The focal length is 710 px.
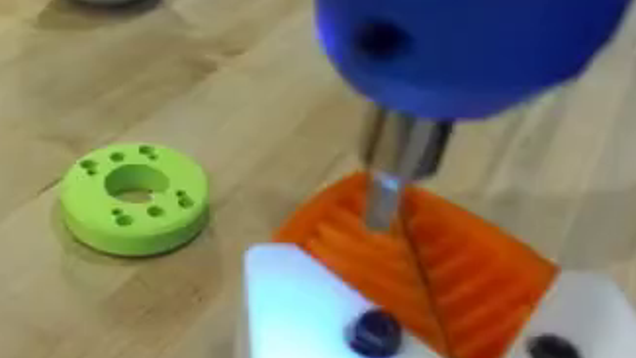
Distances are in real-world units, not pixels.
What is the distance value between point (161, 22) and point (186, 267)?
0.312 metres

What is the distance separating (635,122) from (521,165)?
0.426 ft

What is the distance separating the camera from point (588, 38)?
80 millimetres

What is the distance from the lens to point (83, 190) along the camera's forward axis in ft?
1.317

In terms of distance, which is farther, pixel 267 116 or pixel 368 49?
pixel 267 116

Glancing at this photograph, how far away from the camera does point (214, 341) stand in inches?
14.10

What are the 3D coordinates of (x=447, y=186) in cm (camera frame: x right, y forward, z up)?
(8.4, 49.2, -0.5)

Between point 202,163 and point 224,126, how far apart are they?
0.048 m

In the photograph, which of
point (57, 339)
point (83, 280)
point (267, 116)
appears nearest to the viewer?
point (57, 339)

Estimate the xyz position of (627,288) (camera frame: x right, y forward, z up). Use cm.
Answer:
(17.4, 44.0, -6.2)

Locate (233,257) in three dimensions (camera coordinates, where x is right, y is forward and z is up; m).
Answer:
(-0.049, 0.406, -0.045)

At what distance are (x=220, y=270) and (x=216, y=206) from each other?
5.7 centimetres

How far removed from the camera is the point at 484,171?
1.684ft

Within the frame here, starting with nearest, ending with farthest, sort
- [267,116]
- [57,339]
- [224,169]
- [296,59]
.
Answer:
[57,339] → [224,169] → [267,116] → [296,59]

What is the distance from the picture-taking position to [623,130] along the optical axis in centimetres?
58.7

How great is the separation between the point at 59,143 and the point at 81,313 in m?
0.154

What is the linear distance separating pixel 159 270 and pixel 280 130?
168mm

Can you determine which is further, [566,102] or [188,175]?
[566,102]

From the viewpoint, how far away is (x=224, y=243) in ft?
1.361

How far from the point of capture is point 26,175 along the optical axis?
1.433 ft

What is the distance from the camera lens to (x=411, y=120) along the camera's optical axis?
0.092 meters

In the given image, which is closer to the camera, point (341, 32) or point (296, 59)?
point (341, 32)

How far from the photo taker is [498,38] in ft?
0.251
